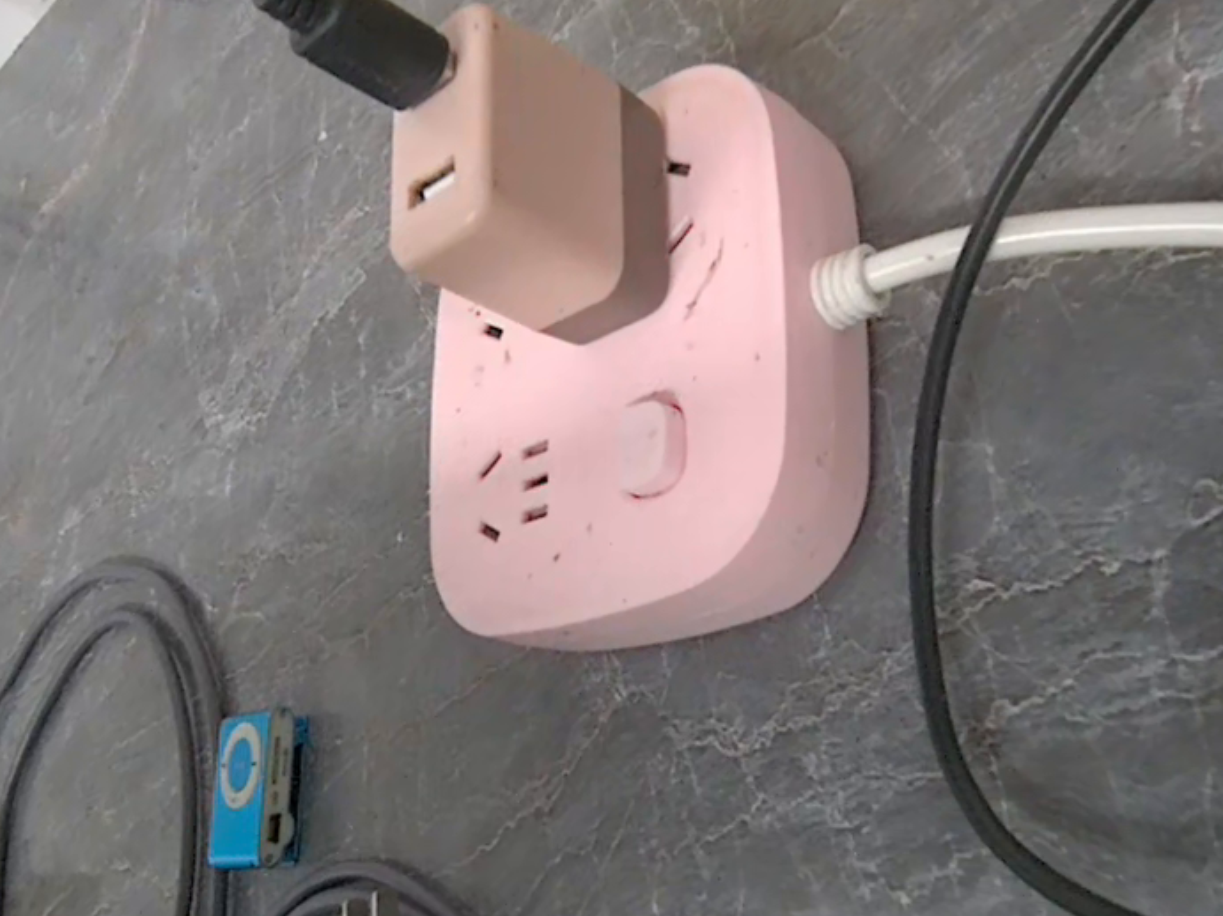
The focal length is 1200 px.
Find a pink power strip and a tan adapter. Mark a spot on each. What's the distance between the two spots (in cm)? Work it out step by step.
Pink power strip: at (653, 470), depth ≈ 21.2 cm
Tan adapter: at (523, 160), depth ≈ 19.8 cm
Offset in the image plane ≈ 5.2 cm
Depth offset = 21.2 - 19.8 = 1.4 cm
Distance = √(offset in the image plane² + depth offset²) = √(5.2² + 1.4²) = 5.4 cm
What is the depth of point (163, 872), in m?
0.384
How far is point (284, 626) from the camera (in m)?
0.357
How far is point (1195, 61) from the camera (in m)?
0.189
